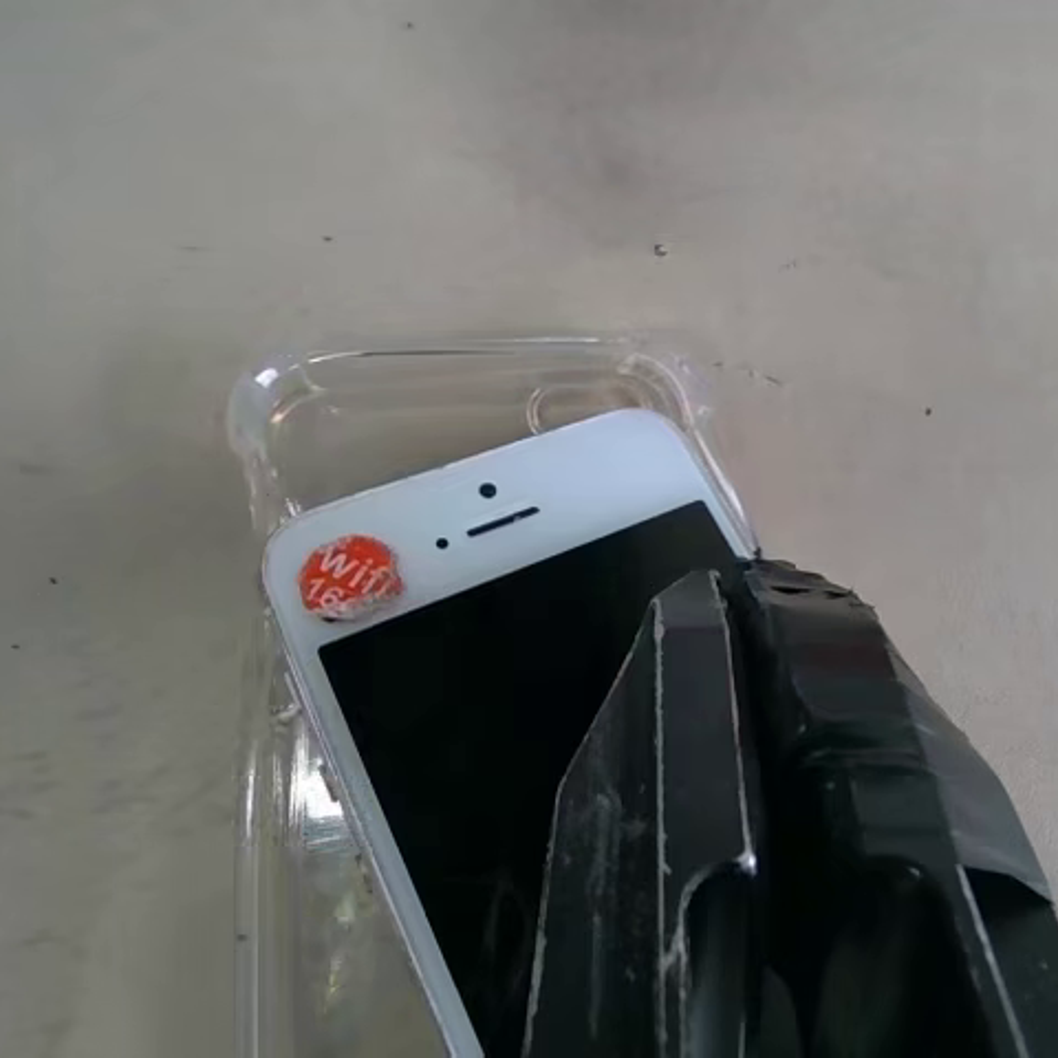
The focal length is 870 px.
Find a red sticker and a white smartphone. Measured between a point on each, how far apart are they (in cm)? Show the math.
Red sticker: pixel (349, 574), depth ≈ 9.7 cm
White smartphone: pixel (461, 605), depth ≈ 10.0 cm
Gap across the image ≈ 1.3 cm
Depth gap = 10.0 − 9.7 = 0.3 cm
Distance = √(gap across the image² + depth gap²) = √(1.3² + 0.3²) = 1.3 cm
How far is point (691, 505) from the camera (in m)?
0.11
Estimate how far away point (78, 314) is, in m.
0.12
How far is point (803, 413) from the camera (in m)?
0.12
